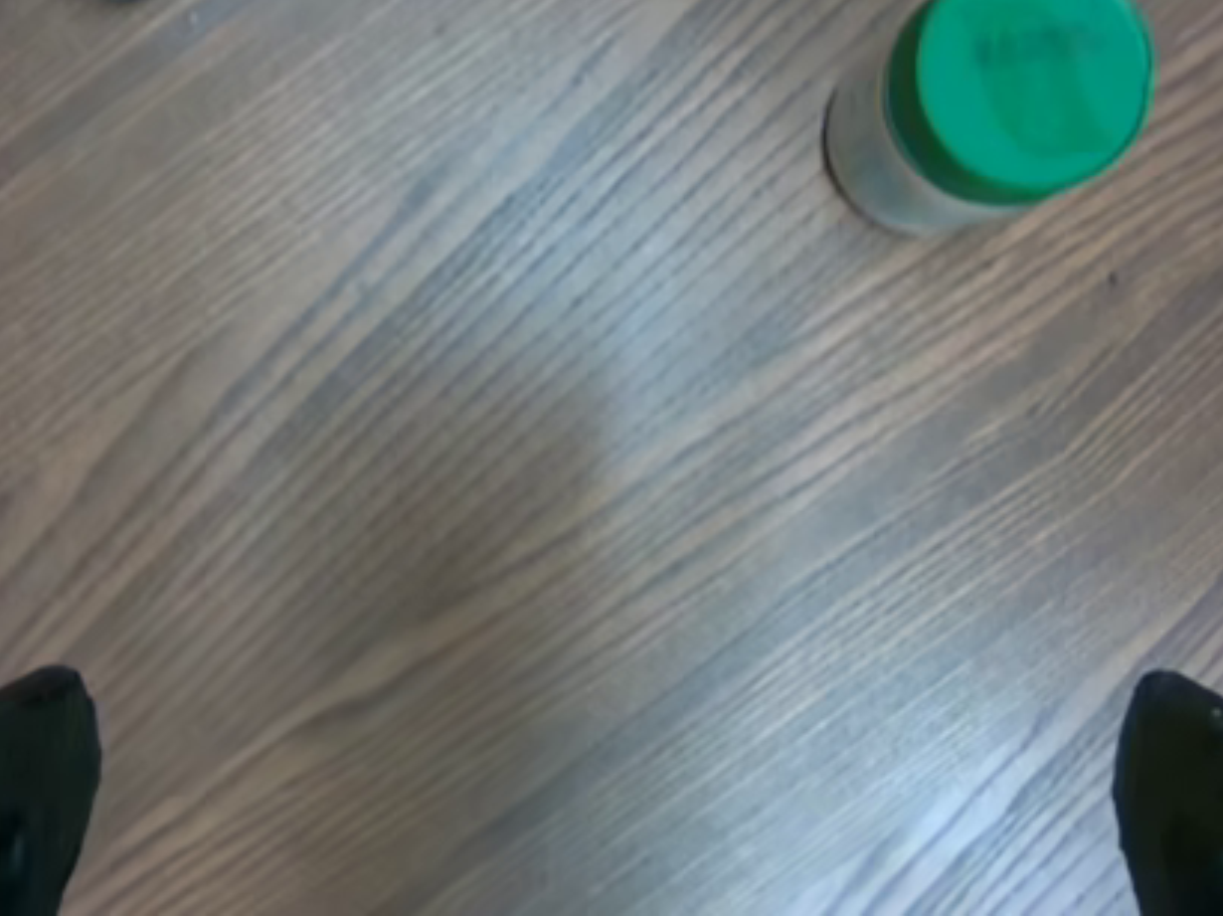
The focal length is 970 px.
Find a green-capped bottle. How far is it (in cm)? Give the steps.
Pixel: (988, 111)
Edge pixels: (847, 196), (1132, 6)
Span in the image = sqrt((1132 - 847)^2 + (196 - 6)^2) = 343 px
True span: about 9.6 cm
Distance from the camera = focal length * true span / span in the image = 970 * 9.6 / 343 = 27.1 cm
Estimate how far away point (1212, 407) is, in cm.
34.7
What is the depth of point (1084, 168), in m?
0.257
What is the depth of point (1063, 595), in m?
0.345
